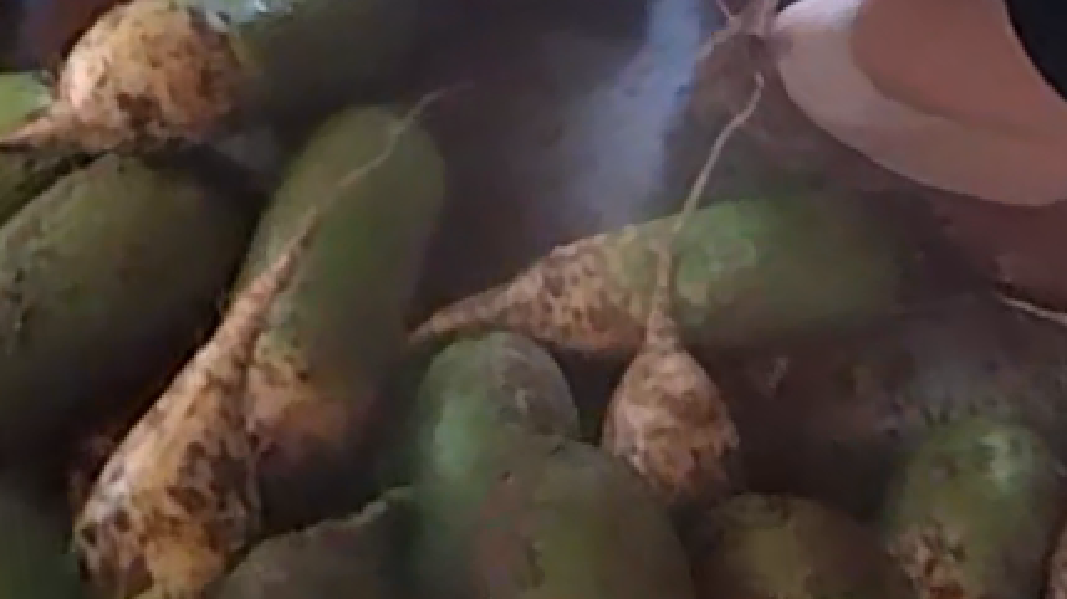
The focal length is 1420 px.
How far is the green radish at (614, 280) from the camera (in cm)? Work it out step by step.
Opposite edges: (421, 326), (905, 270)
Actual span ≈ 19.9 cm
Span in the image = sqrt((905 - 421)^2 + (326 - 270)^2) = 487 px
Depth = focal length * actual span / span in the image = 1420 * 19.9 / 487 = 58.0 cm
